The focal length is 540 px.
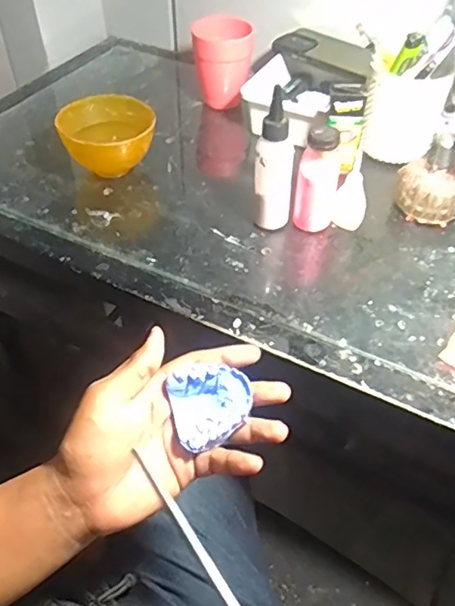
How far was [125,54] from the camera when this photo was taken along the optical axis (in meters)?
0.874

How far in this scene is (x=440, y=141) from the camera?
1.851ft

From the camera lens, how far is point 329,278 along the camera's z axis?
0.544 metres

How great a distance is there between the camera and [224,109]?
2.479 feet

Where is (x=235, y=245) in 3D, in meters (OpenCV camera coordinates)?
(0.008, -0.061, 0.576)

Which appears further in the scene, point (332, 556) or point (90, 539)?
point (332, 556)

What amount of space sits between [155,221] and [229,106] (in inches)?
9.99

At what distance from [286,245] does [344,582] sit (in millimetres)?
403

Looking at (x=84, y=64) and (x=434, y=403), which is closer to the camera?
(x=434, y=403)

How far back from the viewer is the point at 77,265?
1.811ft

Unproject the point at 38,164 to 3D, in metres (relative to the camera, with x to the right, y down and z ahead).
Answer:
(-0.230, -0.169, 0.668)

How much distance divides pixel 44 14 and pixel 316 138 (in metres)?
0.535

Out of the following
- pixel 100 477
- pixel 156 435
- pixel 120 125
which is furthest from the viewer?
pixel 120 125

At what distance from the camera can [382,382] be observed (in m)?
0.458

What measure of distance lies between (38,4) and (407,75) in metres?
0.546

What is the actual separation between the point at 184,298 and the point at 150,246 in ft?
0.268

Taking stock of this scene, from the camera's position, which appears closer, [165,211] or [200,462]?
[200,462]

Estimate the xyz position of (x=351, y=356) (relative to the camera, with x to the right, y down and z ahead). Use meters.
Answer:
(0.110, 0.047, 0.478)

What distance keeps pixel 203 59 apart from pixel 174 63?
7.69 inches

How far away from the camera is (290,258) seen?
0.562 m

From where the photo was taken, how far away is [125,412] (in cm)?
36.8

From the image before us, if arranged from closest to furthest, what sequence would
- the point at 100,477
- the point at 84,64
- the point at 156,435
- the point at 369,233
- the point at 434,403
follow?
the point at 100,477 → the point at 156,435 → the point at 434,403 → the point at 369,233 → the point at 84,64

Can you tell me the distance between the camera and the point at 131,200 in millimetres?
624
